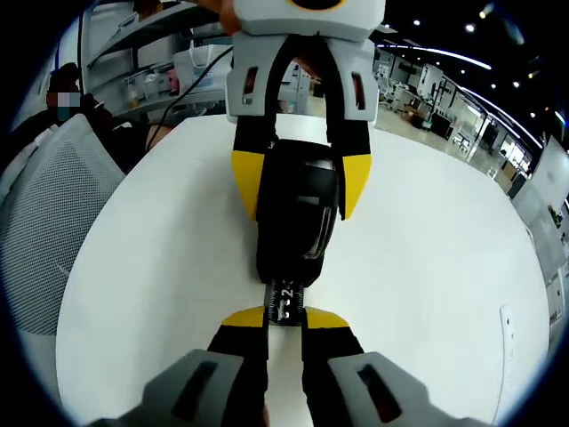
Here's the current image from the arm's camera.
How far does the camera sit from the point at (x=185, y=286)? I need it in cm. 13.0 centimetres
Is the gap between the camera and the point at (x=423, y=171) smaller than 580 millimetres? Yes
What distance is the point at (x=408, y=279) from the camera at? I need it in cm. 14.8 centimetres
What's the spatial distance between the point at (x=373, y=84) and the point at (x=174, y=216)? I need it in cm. 21.4 centimetres
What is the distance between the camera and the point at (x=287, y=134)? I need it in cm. 31.1 centimetres
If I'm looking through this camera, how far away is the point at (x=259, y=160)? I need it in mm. 107 millimetres
